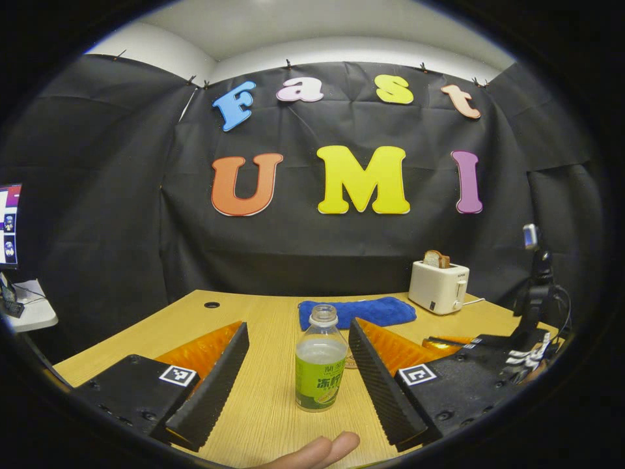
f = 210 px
Q1. Which has more distance from the camera: the surface at (221, 312) or the surface at (201, 247)?
A1. surface at (201, 247)

Q2. What's the z-distance of the surface at (296, 171) from the camera (cm)? A rough figure will do.
A2. 72

Q3. What's the camera's distance to the surface at (337, 96) (cm)? A rough figure will do.
A3. 72

Q4. how far is it the surface at (408, 276) to the surface at (201, 247)
Use cm. A rough figure will do.
A4. 81

Q5. For the log: distance between the surface at (296, 171) and the surface at (259, 206) (cm)? A rough figure will do.
A5. 20

Q6. What distance separates the surface at (261, 301) from the surface at (337, 96) (cm)? A rough figure will do.
A6. 99

Q7. Find the distance between the surface at (261, 301) and the camera. Use cm. A rough figure will do.
A7. 64

